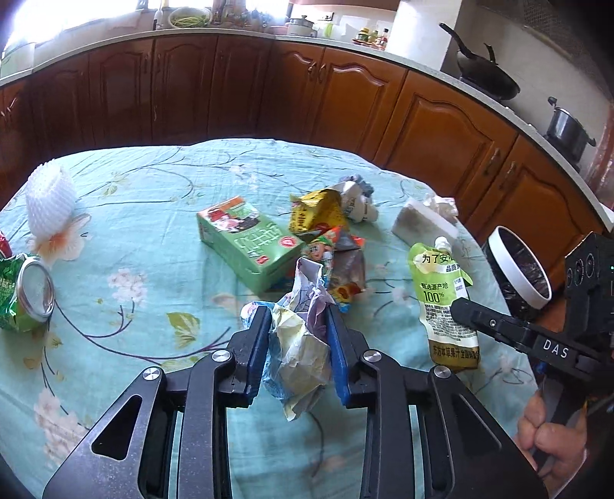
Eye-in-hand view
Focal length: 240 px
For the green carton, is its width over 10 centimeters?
No
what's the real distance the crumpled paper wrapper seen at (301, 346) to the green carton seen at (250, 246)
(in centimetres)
9.7 centimeters
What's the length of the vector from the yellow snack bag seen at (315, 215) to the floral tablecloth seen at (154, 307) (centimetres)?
15.7 centimeters
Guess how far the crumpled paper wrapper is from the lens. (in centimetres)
9.7 centimeters
